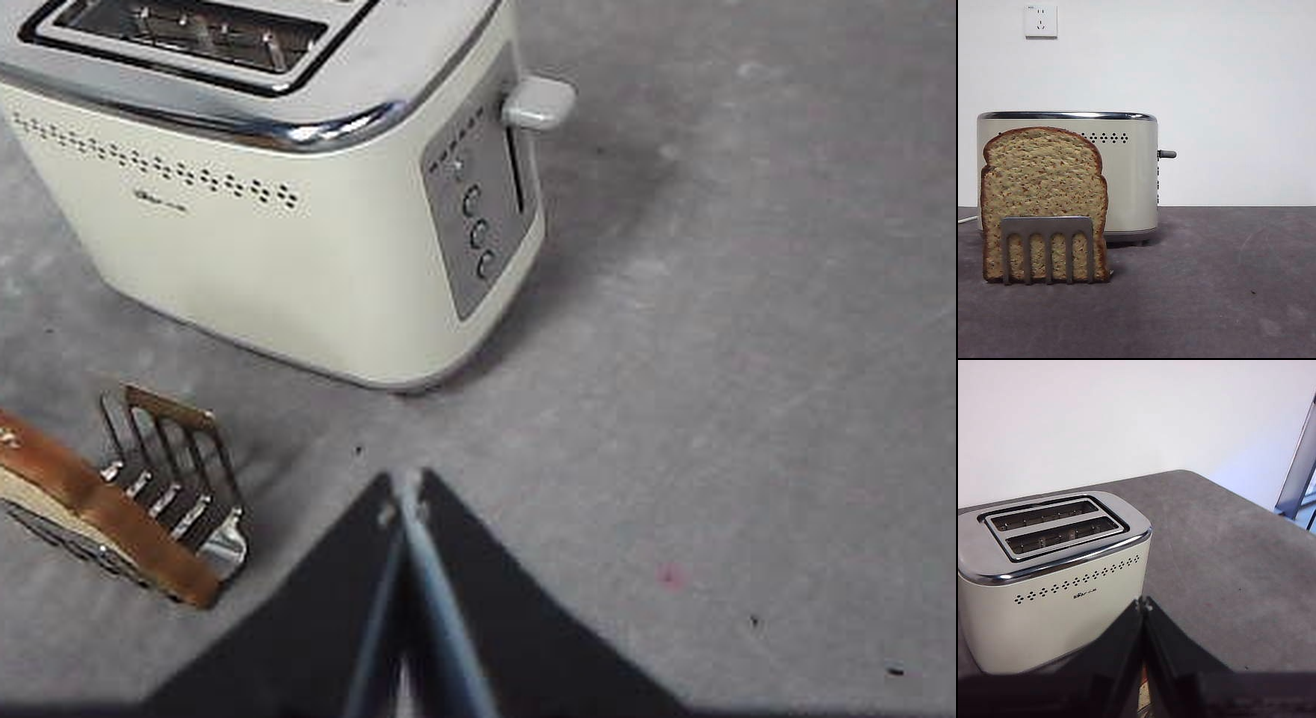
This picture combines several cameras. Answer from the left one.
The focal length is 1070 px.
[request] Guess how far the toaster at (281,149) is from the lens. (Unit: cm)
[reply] 40.7 centimeters.
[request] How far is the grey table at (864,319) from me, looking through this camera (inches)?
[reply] 20.7 inches.
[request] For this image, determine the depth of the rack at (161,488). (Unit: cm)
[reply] 52.2 centimeters.
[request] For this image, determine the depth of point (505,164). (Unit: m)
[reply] 0.488 meters.
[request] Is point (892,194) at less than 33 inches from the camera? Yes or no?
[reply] Yes.
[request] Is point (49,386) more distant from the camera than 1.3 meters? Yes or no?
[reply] No.
